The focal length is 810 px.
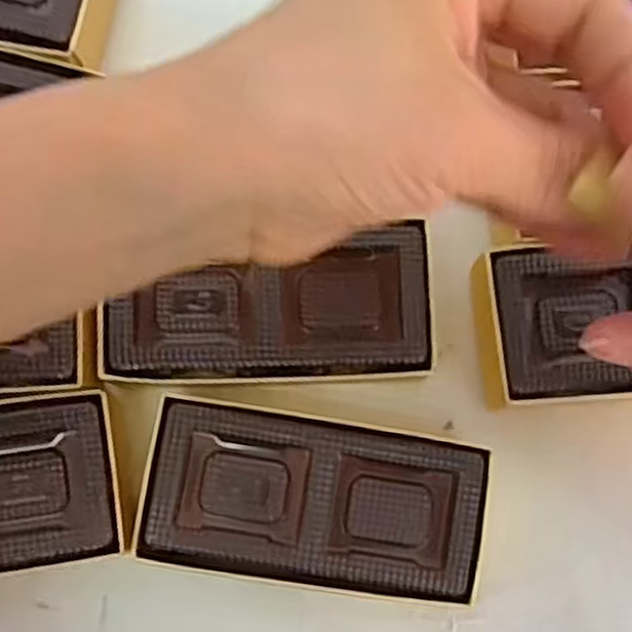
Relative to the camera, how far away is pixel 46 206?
18.3 cm

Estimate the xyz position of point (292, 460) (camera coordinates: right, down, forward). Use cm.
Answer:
(-0.8, 5.0, 27.5)

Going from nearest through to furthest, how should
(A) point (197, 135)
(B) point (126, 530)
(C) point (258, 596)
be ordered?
(A) point (197, 135) → (B) point (126, 530) → (C) point (258, 596)

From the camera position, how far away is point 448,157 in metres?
0.182

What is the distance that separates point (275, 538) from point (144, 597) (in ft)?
0.196

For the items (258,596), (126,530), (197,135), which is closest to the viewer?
(197,135)

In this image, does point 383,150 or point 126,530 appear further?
point 126,530

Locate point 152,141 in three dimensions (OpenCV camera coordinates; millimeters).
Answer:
(-34, -36, 178)

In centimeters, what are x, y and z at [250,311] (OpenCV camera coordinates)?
(-2.3, -0.1, 28.9)

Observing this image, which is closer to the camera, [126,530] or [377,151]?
[377,151]

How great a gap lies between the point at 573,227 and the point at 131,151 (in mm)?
100

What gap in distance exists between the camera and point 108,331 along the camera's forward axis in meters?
0.279

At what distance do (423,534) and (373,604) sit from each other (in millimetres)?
42

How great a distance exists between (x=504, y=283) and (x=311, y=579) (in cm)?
12.2

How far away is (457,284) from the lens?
31.1 cm

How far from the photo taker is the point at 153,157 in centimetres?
18.0

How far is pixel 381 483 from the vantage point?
27.4 centimetres

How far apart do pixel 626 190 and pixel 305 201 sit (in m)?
0.071

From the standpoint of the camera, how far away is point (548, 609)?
11.39 inches

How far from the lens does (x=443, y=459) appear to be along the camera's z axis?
10.77 inches

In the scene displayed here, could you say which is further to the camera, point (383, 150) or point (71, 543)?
point (71, 543)

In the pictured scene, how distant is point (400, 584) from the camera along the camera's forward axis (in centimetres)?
26.6

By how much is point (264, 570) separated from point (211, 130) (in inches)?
6.13
